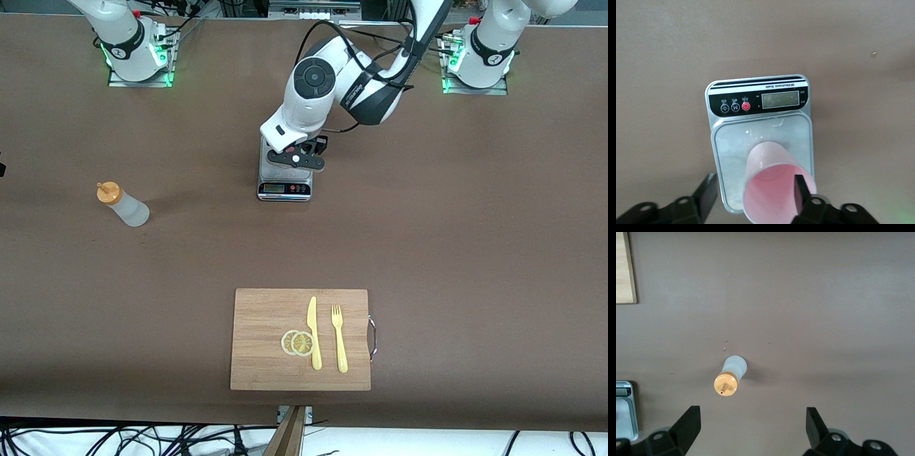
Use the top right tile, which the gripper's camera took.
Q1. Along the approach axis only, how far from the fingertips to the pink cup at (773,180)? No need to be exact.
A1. 10 cm

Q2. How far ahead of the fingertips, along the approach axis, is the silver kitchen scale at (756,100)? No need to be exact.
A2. 10 cm

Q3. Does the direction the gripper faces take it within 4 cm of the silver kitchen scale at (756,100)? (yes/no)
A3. no

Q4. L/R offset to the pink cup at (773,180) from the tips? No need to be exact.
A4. 2 cm to the right

